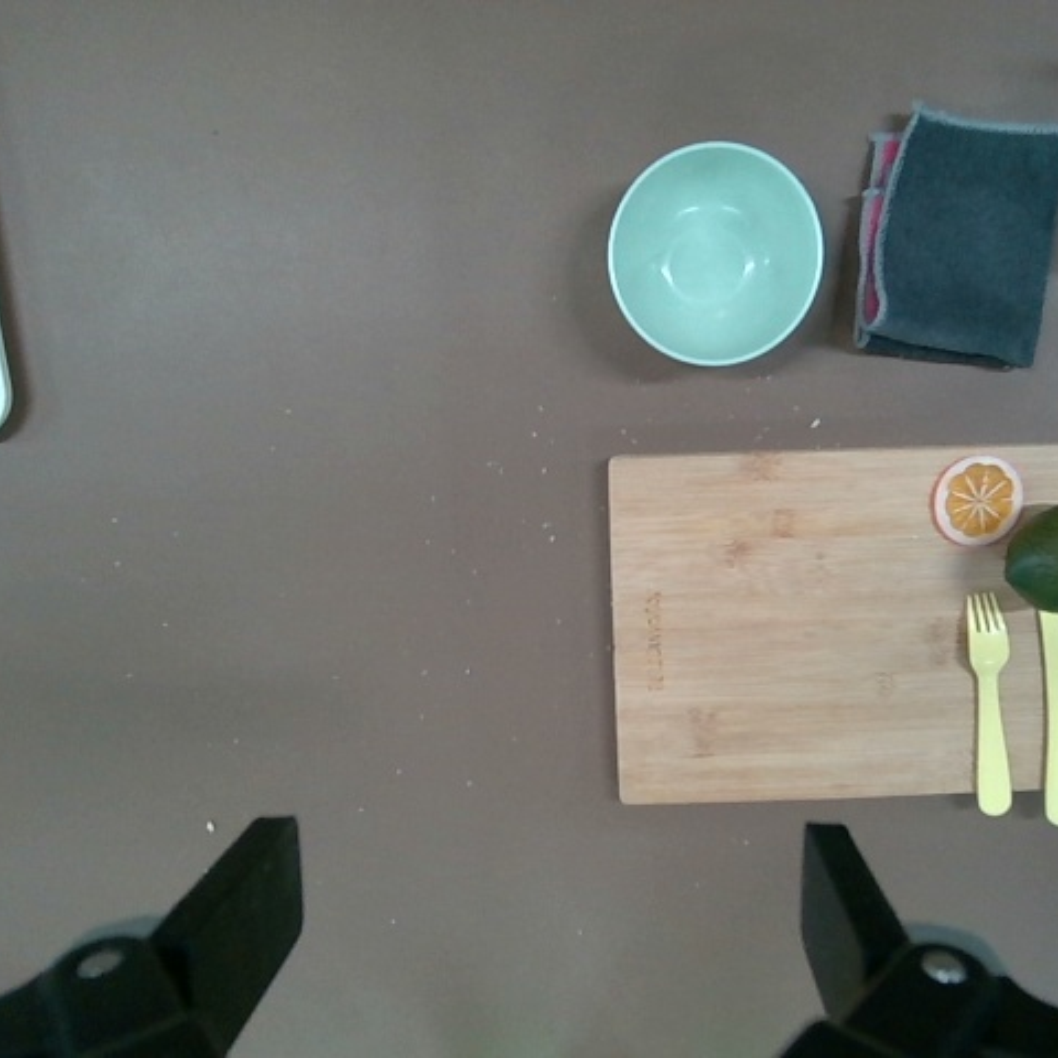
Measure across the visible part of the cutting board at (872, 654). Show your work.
True size: about 23.8 cm
Opposite edges: (867, 449), (877, 797)
Size in the image = sqrt((877 - 867)^2 + (797 - 449)^2) = 348 px
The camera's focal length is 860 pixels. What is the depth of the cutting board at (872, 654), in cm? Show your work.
Distance = focal length * true size / size in the image = 860 * 23.8 / 348 = 58.8 cm
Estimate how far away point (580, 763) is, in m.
0.59
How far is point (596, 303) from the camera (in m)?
0.53
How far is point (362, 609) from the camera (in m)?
0.57
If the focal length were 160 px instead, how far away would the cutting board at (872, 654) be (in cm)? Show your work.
Distance = focal length * true size / size in the image = 160 * 23.8 / 348 = 10.9 cm
